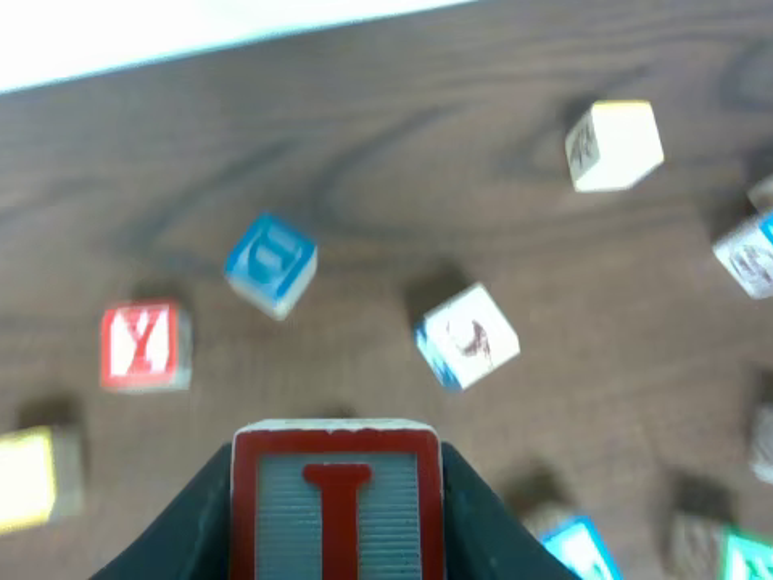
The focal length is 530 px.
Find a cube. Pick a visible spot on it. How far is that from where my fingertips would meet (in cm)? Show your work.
Where the fingertips would meet: pixel (321, 475), depth: about 9.5 cm
Cube: pixel (464, 332), depth: about 21.8 cm
Forward = object depth - fingertip depth = 21.8 - 9.5 = 12.3 cm
Right of the fingertips: about 5.8 cm
Down from the fingertips: about -1.6 cm
Total distance = sqrt(forward^2 + right^2 + down^2) = sqrt(12.3^2 + 5.8^2 + (-1.6)^2) = 13.7 cm
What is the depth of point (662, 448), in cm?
23.9
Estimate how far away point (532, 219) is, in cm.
26.6
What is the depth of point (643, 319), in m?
0.254
